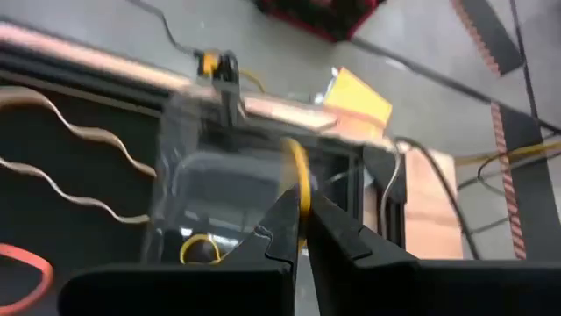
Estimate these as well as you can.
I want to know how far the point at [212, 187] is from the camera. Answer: roughly 25.8cm
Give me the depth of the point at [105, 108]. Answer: roughly 24.3cm
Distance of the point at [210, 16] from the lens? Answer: roughly 125.4cm
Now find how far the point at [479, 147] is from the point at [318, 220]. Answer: roughly 206.3cm
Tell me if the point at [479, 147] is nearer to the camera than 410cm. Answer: yes
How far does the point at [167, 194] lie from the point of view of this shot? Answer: roughly 24.4cm
